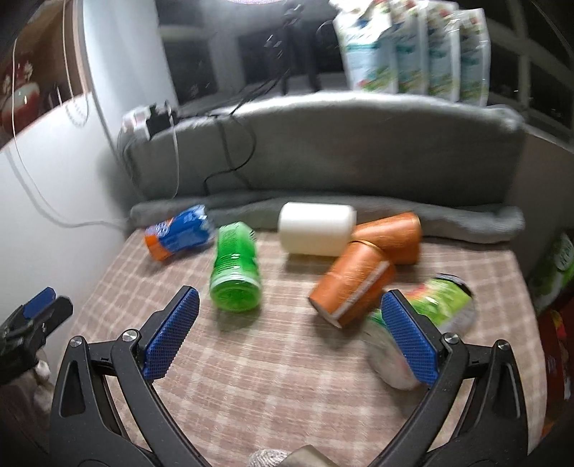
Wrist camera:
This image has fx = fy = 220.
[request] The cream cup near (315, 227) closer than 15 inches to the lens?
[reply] Yep
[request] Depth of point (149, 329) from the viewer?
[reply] 2.7 inches
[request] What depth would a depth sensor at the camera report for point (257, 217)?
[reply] 14.6 inches
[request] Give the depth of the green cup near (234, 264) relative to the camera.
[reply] 9.9 inches
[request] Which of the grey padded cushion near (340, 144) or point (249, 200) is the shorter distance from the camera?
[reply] The grey padded cushion near (340, 144)
